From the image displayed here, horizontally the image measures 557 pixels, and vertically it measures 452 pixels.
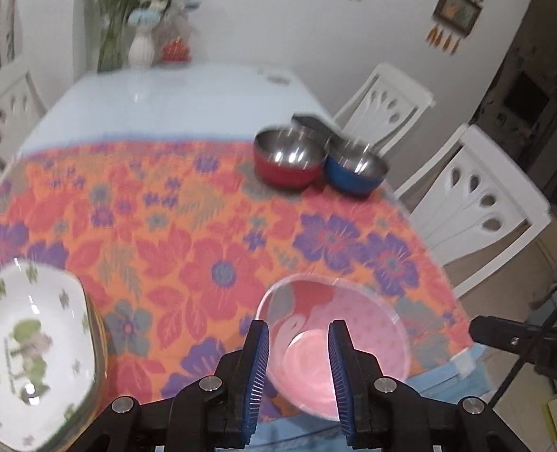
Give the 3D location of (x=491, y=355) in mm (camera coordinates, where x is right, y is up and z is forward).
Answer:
(1185, -696, 1191)

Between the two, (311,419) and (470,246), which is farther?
(470,246)

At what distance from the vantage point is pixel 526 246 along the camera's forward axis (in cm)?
46.6

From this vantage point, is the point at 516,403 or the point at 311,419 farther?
the point at 516,403

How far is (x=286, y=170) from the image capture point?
1.392 feet

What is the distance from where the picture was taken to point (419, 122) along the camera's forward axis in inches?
29.81

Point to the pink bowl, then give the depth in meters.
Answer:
(305,367), 0.272 meters

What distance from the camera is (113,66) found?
0.78 metres

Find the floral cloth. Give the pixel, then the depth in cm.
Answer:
[186,232], 36.6 cm

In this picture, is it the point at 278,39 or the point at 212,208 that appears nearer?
the point at 212,208

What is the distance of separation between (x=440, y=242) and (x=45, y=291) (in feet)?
2.59

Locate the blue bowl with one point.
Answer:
(355, 170)

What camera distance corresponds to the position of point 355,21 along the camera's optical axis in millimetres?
932

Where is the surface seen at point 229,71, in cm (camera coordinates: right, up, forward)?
(-17.5, 54.7, 91.5)

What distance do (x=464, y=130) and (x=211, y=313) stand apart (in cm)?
76.2

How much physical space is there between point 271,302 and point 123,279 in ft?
0.59

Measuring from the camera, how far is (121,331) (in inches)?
10.06

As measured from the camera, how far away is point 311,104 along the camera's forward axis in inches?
32.01

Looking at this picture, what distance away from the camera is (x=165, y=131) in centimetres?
54.0

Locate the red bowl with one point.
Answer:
(288, 161)

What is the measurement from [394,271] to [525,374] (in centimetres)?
171.8
